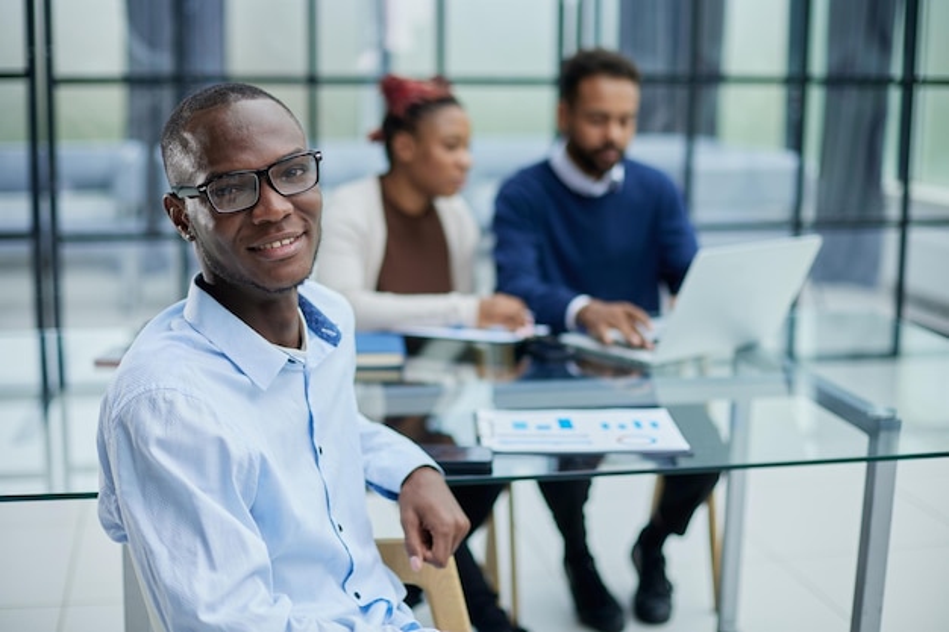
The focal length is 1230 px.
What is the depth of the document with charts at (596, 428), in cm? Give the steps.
Edge pixels: (477, 431), (680, 431)
True span ≈ 31.9 cm
Apparent span = 680 - 477 = 203 px
Depth = focal length · true span / apparent span = 1230 · 31.9 / 203 = 193.3 cm
